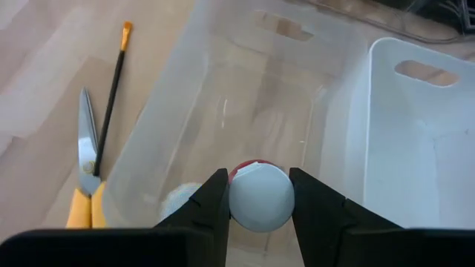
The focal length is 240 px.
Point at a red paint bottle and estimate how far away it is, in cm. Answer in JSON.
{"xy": [259, 194], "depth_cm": 9.2}
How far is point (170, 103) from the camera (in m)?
0.238
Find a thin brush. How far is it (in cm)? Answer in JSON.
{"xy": [111, 93], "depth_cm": 23.0}
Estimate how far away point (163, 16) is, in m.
0.279
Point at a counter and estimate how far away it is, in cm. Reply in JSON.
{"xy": [44, 88], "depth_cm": 22.4}
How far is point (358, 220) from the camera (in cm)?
6.2
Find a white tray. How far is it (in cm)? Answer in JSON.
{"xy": [415, 141], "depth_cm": 26.0}
